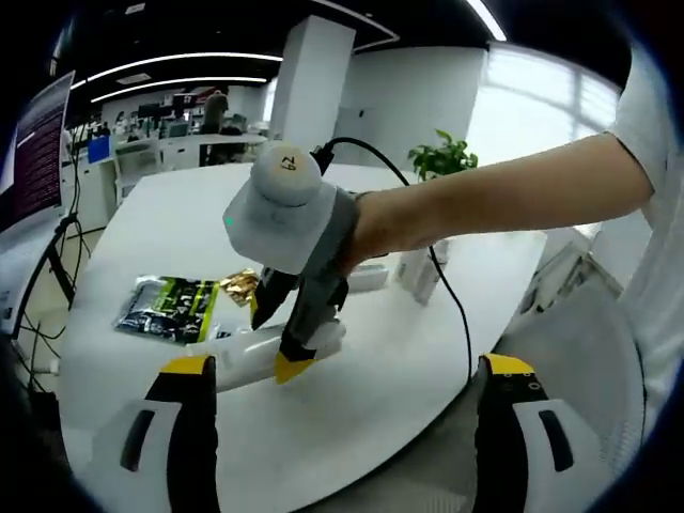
- Estimate, in the real 3D scene, the distance from the point at (479, 137) to the tube located at (267, 353). [centimetres] No need to be exact.
- 283 centimetres
- Quick one: the white bottle located at (424, 273) nearer the lens than the tube located at (267, 353)? Yes or no?
- No
- Estimate the real-world distance between the point at (502, 157) and the white bottle located at (424, 273). [centimetres] No need to be exact.
- 248 centimetres
